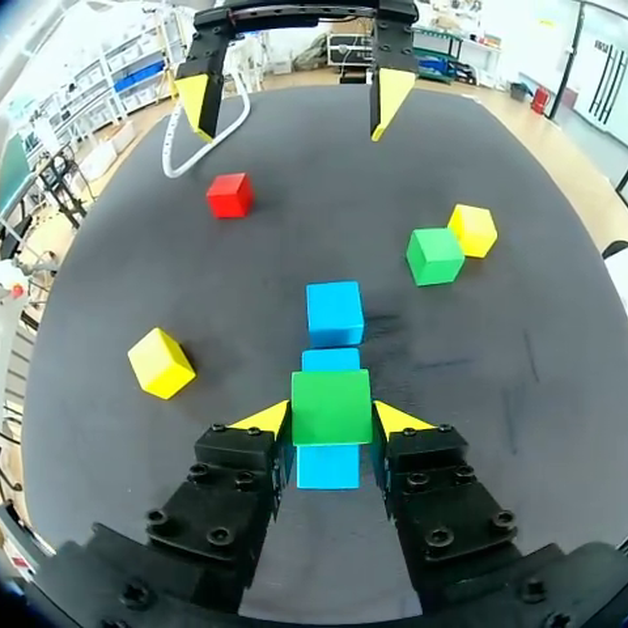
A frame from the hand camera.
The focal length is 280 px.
In a depth map where nearer surfaces are rendered brighter, which of the green cube near (329,402) or the blue cube near (335,306) would appear brighter?
Answer: the green cube
If pixel size alone were used to judge real size, would that method underestimate or overestimate the red cube near (230,192) relative to the green cube near (329,402)?
Answer: underestimate
